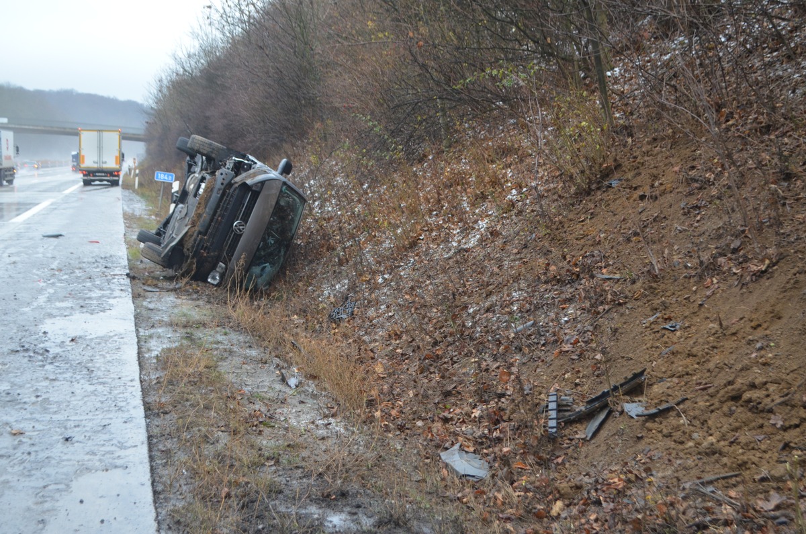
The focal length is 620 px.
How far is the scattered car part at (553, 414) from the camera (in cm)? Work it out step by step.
Opposite edges: (552, 392), (552, 437)
True size ~ 36.7 cm
Size in the image = 437 - 392 = 45 px
Distance = focal length * true size / size in the image = 620 * 36.7 / 45 = 505.6 cm
